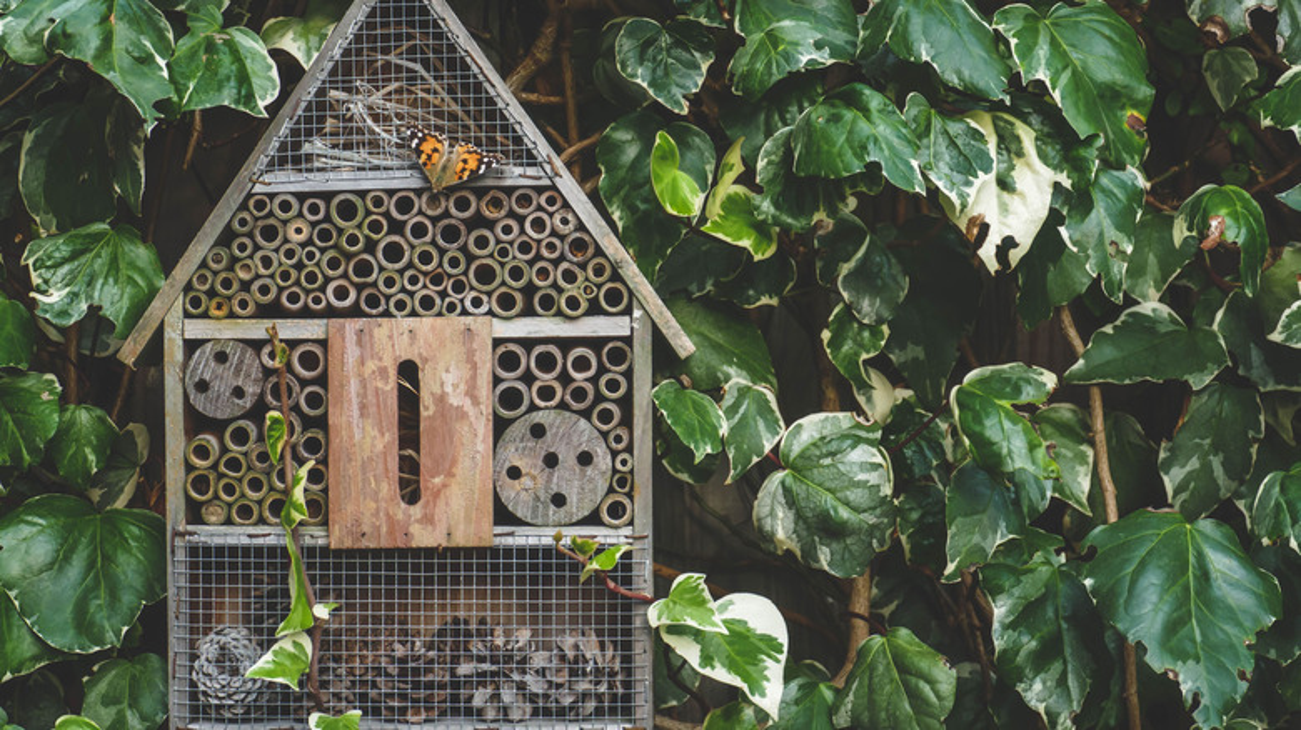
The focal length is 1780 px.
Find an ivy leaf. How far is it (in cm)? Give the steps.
Position in the image: (829, 495)
Edges: (826, 570), (834, 414)
Apparent span = sqrt((834 - 826)**2 + (570 - 414)**2) = 156 px
True span ~ 10.1 cm
Distance = focal length * true span / apparent span = 1780 * 10.1 / 156 = 115.2 cm
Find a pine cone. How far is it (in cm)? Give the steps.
Position in the image: (502, 674)
Edges: (484, 620), (512, 720)
Apparent span = sqrt((512 - 484)**2 + (720 - 620)**2) = 104 px
True span ~ 6.4 cm
Distance = focal length * true span / apparent span = 1780 * 6.4 / 104 = 109.5 cm
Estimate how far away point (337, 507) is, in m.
1.07
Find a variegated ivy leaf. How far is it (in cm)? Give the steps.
Position in the image: (1006, 190)
Edges: (999, 269), (1014, 117)
Apparent span = sqrt((1014 - 999)**2 + (269 - 117)**2) = 153 px
True span ~ 9.6 cm
Distance = focal length * true span / apparent span = 1780 * 9.6 / 153 = 111.7 cm
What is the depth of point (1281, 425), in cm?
121.3
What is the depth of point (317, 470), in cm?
109.4
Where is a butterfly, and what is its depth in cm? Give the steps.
Position in the image: (449, 157)
Edges: (407, 144), (491, 169)
Apparent span = sqrt((491 - 407)**2 + (169 - 144)**2) = 88 px
True span ~ 5.2 cm
Distance = focal length * true span / apparent span = 1780 * 5.2 / 88 = 105.2 cm
